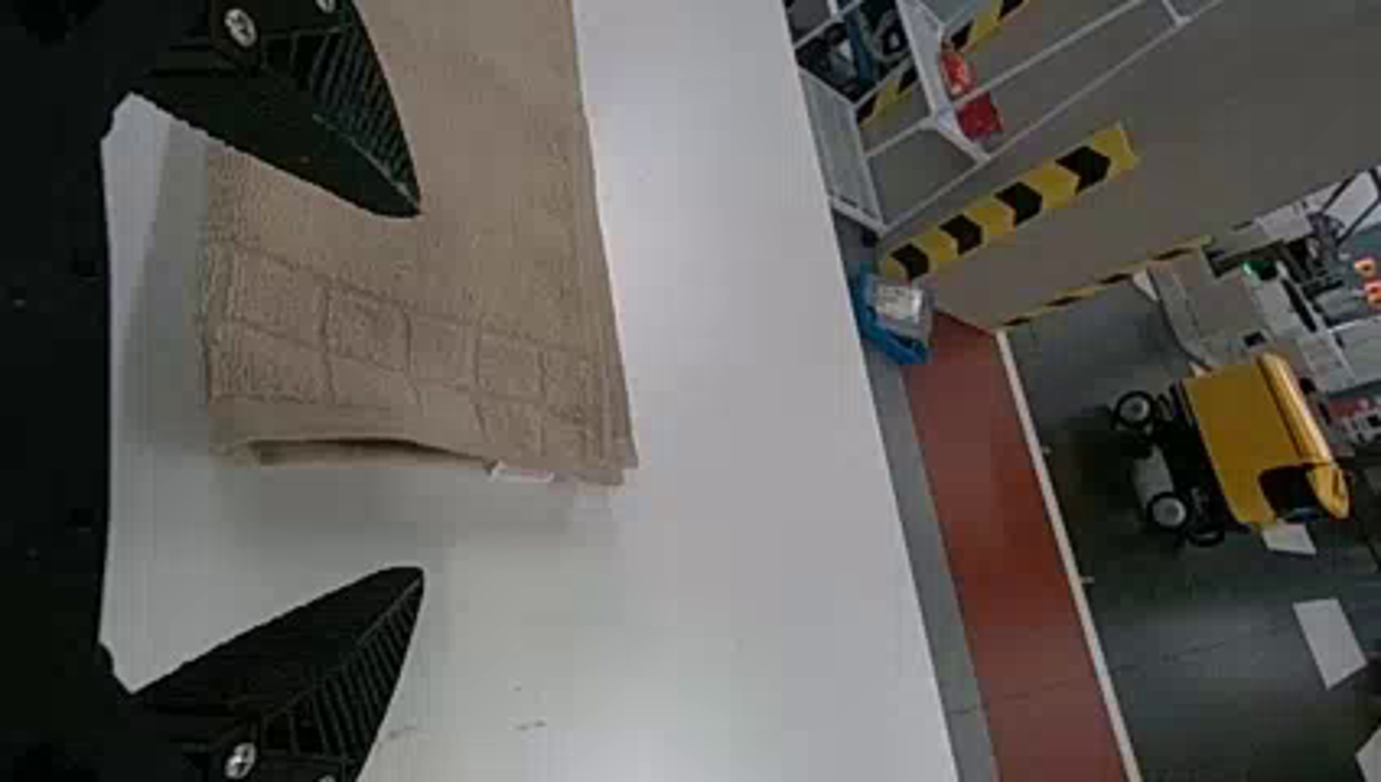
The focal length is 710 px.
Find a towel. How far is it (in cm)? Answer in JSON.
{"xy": [408, 340], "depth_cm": 26.4}
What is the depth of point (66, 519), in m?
0.095
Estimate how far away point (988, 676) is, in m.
1.987
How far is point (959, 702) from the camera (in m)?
1.849
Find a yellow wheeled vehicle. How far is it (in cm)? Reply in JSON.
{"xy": [1236, 454], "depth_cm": 317.1}
